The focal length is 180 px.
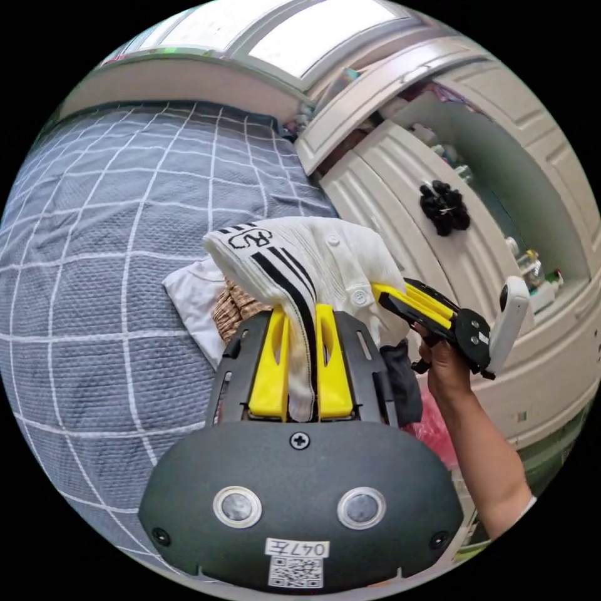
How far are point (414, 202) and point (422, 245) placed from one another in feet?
0.497

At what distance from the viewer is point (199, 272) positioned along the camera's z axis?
298mm

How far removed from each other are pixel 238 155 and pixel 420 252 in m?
0.791

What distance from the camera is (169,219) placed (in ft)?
1.010

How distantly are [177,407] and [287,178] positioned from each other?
845mm

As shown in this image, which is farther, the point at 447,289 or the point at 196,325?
the point at 447,289

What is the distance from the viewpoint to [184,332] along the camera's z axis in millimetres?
264

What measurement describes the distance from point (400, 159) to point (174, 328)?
2.749ft

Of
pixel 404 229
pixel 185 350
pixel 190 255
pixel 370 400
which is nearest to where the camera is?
pixel 370 400

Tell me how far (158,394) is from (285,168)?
0.924m

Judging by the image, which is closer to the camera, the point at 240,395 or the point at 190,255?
the point at 240,395

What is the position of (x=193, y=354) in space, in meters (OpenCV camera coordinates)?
(-0.191, 0.085, 0.262)

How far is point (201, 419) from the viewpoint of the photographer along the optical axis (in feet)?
0.743

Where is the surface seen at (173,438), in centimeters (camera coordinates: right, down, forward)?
(-21.0, 21.6, 18.5)

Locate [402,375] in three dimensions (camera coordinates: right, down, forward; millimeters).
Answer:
(238, 170, 363)

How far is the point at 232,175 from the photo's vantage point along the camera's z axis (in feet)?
1.557

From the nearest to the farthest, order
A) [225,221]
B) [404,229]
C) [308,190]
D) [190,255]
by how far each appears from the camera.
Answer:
[190,255]
[225,221]
[404,229]
[308,190]

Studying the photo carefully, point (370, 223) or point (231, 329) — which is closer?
point (231, 329)

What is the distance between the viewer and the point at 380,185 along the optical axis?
1.730ft

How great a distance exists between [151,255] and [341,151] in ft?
2.707

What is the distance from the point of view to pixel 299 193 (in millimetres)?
634

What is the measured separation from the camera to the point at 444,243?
42.4cm

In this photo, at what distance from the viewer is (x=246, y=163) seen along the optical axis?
54.2 cm
